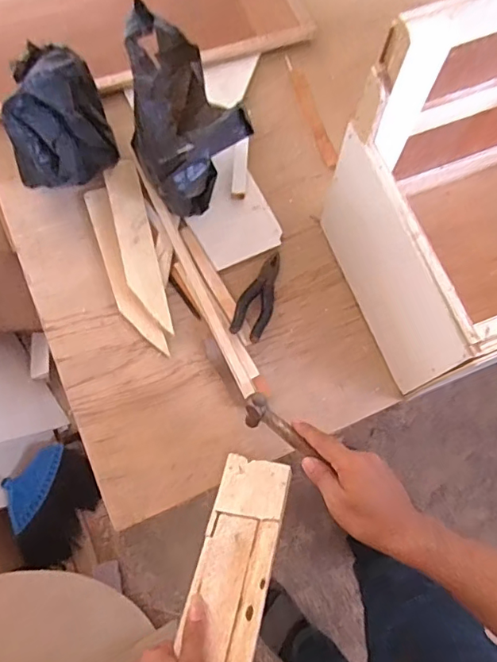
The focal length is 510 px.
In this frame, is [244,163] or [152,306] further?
[244,163]

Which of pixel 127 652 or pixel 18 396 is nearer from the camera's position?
pixel 127 652

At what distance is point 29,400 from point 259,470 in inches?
35.00

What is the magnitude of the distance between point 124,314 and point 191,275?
109mm

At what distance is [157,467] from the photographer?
0.667 meters

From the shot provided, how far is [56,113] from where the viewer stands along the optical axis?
2.217 ft

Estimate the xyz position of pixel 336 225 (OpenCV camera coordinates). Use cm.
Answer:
(12.3, -14.8, 71.4)

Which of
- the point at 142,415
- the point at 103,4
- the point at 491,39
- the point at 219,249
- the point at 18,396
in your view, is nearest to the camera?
the point at 491,39

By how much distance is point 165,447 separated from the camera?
67.7cm

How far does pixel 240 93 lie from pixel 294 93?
0.290 ft

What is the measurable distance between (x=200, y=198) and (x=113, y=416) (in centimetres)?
33.7

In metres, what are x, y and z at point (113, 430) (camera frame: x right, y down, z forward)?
(-0.179, 0.132, 0.676)

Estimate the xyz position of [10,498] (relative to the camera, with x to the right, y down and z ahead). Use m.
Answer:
(-0.530, 0.374, 1.139)

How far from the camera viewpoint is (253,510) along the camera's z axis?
601mm

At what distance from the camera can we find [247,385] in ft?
2.220

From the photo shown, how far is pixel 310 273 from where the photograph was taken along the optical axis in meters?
0.755

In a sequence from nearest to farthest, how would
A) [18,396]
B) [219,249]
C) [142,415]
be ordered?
[142,415] → [219,249] → [18,396]

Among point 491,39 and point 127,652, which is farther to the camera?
point 127,652

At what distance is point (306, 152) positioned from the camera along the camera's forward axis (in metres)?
0.801

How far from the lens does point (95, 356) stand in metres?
0.702

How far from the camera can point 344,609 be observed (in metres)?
1.237

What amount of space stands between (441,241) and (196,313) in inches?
14.44

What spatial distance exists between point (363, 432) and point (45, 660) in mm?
886
